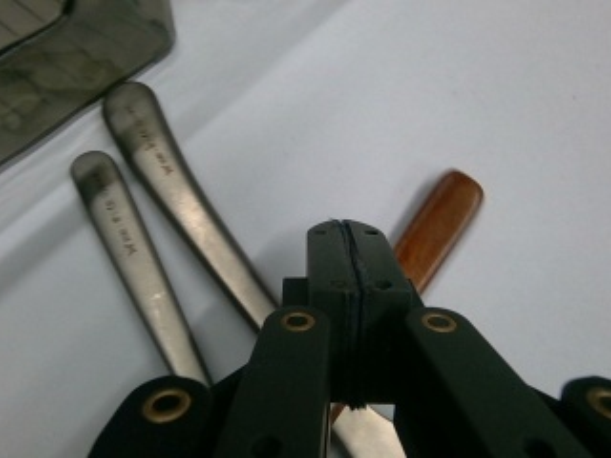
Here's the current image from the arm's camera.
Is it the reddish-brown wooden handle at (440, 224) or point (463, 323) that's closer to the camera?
point (463, 323)

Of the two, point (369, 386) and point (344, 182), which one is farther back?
point (344, 182)

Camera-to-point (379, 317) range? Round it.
8 cm

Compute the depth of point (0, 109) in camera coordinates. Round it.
11 cm

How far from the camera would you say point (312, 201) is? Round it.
13 cm

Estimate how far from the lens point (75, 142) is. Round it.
13 cm

